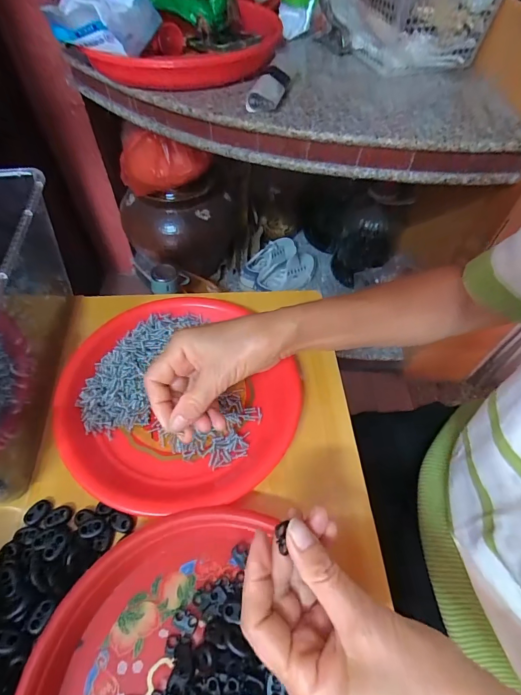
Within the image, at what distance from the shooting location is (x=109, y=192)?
1.002 m

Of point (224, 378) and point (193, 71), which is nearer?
point (224, 378)

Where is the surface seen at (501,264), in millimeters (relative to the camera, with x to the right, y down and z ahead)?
(201, -69, 314)

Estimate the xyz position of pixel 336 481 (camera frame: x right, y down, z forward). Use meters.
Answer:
(0.069, 0.122, 0.335)

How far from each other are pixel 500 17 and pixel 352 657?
2.910 feet

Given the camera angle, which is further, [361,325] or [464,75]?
[464,75]

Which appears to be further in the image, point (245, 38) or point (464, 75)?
point (464, 75)

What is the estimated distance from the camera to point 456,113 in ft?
1.938

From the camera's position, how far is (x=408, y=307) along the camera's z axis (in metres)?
0.342

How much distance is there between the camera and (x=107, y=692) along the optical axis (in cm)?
24.0

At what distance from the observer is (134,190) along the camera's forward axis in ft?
2.682

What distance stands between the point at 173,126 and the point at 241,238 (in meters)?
0.483

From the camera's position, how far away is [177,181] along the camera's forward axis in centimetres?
81.4

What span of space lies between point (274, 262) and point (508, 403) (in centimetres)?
83.6

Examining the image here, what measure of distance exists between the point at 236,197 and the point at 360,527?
85.9 centimetres

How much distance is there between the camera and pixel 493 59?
0.622 m

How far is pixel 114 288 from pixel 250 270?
576 millimetres

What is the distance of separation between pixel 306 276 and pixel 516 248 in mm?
777

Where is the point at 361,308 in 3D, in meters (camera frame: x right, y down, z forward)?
(0.089, -0.035, 0.330)

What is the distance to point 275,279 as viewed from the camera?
1027mm

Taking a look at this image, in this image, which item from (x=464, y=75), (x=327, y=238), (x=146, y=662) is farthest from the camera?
(x=327, y=238)

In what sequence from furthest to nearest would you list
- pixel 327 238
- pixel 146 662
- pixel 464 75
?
1. pixel 327 238
2. pixel 464 75
3. pixel 146 662

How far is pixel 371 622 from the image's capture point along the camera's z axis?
18.3 centimetres
